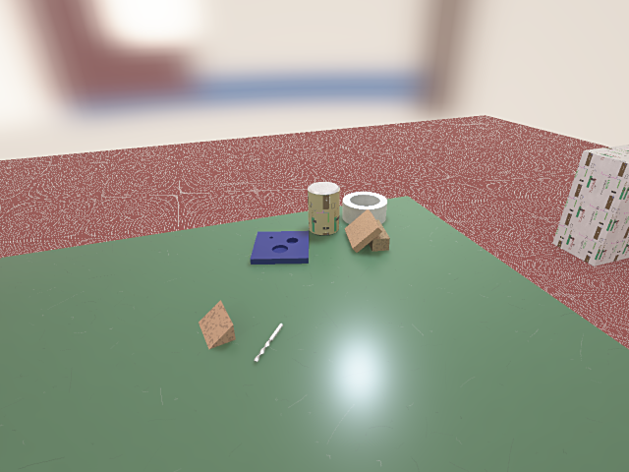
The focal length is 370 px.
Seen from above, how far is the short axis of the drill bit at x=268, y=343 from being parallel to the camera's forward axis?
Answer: 67°
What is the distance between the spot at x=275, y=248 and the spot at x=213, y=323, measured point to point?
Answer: 10.0 inches
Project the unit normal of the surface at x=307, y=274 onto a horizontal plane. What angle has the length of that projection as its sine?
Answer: 0°
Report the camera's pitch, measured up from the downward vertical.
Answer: 61°
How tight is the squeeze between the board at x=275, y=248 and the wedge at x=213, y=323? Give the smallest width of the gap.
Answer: 6.1 inches
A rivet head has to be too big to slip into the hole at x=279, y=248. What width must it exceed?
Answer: 1.4 inches
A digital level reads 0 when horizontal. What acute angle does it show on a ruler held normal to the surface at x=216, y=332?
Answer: 54°
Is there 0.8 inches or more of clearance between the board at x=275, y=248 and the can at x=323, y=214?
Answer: no
